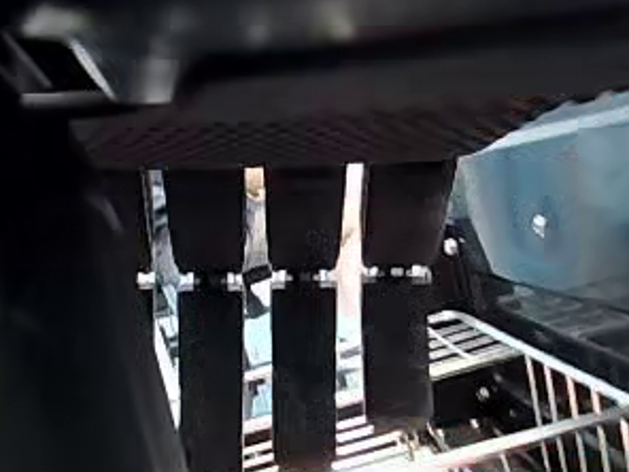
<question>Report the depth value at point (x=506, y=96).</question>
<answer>7.0 centimetres</answer>
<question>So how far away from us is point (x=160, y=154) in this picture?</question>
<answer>8.3 centimetres</answer>
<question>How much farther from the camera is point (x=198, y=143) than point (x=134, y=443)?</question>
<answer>2.4 centimetres</answer>
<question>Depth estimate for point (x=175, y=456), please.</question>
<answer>6.6 centimetres</answer>
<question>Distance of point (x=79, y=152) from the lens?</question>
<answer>6.5 centimetres</answer>
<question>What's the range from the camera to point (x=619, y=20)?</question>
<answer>6.1 centimetres</answer>
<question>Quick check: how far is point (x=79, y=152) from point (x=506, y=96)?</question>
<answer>4.3 centimetres</answer>
